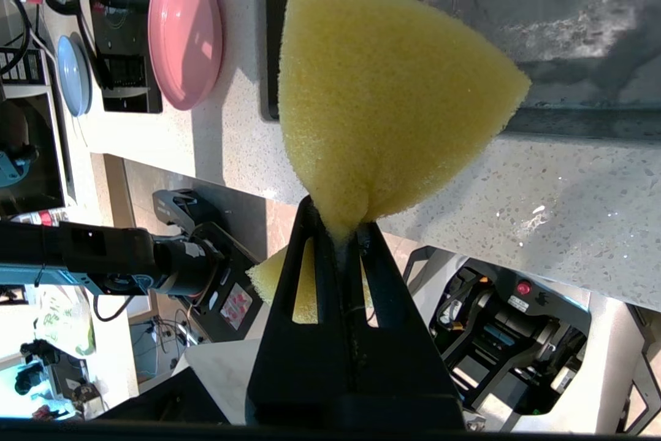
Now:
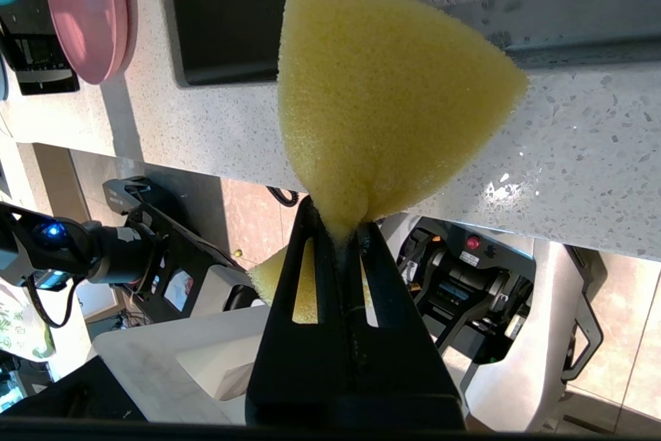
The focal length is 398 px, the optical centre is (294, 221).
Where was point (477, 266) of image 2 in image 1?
[527, 312]
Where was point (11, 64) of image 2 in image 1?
[99, 83]
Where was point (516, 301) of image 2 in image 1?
[565, 352]
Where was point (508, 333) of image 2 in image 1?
[555, 386]
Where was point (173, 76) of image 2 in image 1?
[259, 110]
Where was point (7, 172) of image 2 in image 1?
[76, 178]
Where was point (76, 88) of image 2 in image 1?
[159, 110]
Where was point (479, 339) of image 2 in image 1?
[521, 388]
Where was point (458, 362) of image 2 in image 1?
[496, 409]
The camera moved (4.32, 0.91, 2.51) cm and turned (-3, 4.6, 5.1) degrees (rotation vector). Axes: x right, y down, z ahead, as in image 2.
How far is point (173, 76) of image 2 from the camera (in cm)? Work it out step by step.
In image 1: (259, 110)
Lens distortion: small
Corrected for the turn = (259, 110) rotated by (3, -4.6, -5.1) degrees = (215, 91)
Shift in x = 215 - 173 = 42 px
Pixels from centre = 215 - 294 = -79 px
Depth = (focal length * move right - pixels from centre * move ahead) / shift = (398 * 4.32 - (-79) * 2.51) / 42 = (1719.36 - (-198.29)) / 42 = 1917.65 / 42 = 45.7 cm
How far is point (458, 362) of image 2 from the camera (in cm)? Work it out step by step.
In image 1: (496, 409)
Lens distortion: small
Corrected for the turn = (496, 409) rotated by (3, -4.6, -5.1) degrees = (467, 362)
Shift in x = 467 - 458 = 9 px, too small to triangulate
Depth: about 107.3 cm
